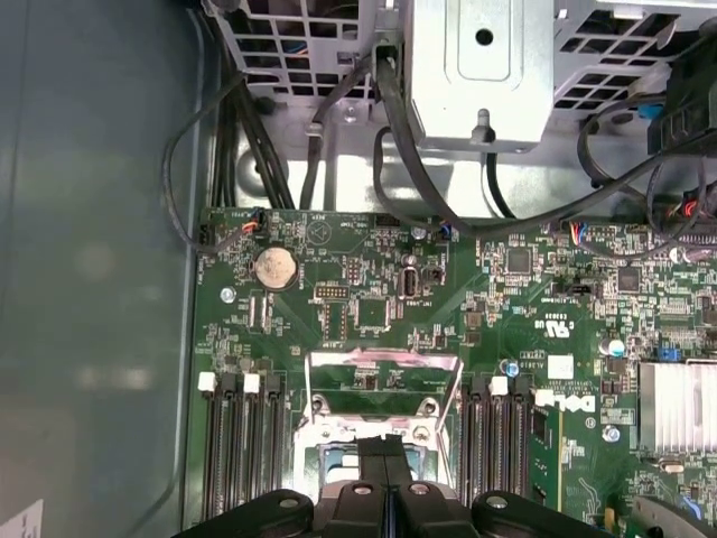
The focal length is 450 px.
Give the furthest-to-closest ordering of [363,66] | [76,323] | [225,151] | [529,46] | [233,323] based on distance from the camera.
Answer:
[225,151], [233,323], [363,66], [529,46], [76,323]

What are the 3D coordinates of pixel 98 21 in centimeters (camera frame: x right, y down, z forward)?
(-7.9, -7.7, 13.5)

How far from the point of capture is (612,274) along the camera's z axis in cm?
22.8

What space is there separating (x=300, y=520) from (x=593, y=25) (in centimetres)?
19.5

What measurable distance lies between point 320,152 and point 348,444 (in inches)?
5.93

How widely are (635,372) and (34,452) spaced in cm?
25.2

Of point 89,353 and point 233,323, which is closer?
point 89,353

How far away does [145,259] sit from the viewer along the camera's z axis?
0.17 metres

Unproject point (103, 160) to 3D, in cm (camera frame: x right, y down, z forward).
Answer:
(-8.1, -3.6, 14.1)

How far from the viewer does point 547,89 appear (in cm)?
14.8

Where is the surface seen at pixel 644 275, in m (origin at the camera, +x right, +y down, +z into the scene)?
(0.150, 0.001, 0.229)

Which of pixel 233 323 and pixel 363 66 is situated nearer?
pixel 363 66

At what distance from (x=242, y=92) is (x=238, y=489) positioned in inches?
7.79

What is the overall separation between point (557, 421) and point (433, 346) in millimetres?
64

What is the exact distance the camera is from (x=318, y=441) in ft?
0.70

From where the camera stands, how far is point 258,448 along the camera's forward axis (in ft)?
0.70

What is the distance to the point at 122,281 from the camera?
15.5 cm

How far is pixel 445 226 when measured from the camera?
0.21 metres

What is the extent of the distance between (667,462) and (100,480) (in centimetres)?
25.2

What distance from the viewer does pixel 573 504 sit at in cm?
22.0

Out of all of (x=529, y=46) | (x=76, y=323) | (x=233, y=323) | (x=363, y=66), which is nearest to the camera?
(x=76, y=323)

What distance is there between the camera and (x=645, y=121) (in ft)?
0.80

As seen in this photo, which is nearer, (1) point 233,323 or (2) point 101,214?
(2) point 101,214
